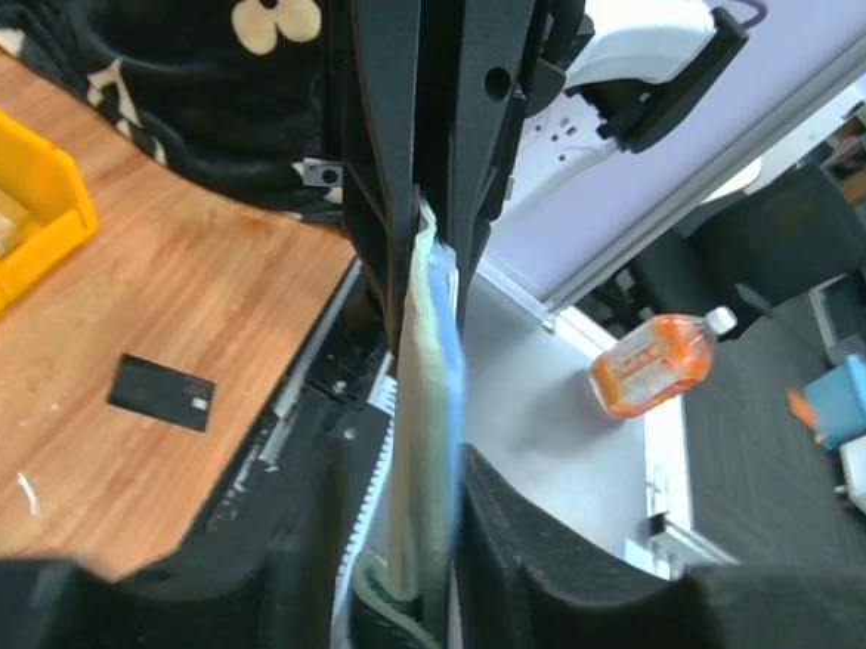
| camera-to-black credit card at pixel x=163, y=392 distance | 0.551 meters |
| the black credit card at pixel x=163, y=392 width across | 0.046 meters |
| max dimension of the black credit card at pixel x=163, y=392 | 0.082 meters |
